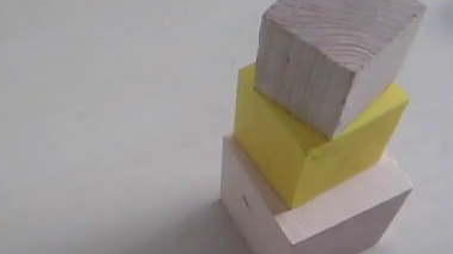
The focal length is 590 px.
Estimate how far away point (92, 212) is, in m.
0.429
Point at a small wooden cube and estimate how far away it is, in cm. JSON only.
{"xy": [338, 34], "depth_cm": 24.5}
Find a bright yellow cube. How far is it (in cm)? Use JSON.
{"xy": [303, 164], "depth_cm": 28.8}
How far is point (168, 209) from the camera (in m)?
0.427
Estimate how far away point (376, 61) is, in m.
0.246
